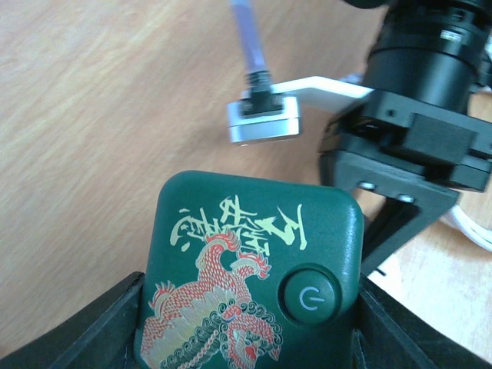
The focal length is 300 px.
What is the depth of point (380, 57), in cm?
16.4
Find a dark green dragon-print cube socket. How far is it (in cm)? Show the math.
Pixel: (251, 284)
Edge pixels: (148, 267), (357, 289)
Size in pixels = √((357 − 148)² + (289 − 267)²) = 210 px
Actual size ≈ 5.7 cm
Depth = focal length × actual size ÷ size in pixels = 300 × 5.7 ÷ 210 = 8.1 cm
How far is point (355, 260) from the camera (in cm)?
7.9
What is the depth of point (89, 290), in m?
0.219
